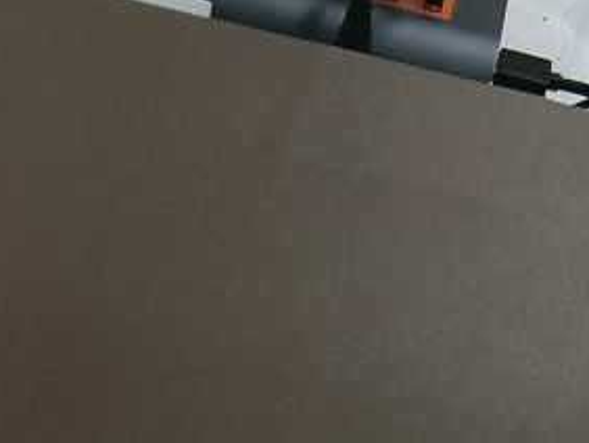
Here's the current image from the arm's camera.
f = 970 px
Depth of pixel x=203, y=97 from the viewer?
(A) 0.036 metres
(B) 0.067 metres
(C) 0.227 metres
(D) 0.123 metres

C

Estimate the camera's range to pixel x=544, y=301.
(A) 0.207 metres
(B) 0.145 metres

A

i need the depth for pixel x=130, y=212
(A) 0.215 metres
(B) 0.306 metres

A

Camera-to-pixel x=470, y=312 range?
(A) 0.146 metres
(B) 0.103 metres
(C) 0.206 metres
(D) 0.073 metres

C

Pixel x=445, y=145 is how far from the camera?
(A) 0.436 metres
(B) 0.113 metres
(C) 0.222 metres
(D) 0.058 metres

C

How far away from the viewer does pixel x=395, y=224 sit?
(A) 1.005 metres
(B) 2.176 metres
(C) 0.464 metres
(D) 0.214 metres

D

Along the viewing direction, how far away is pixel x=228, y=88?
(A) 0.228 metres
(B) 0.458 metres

A

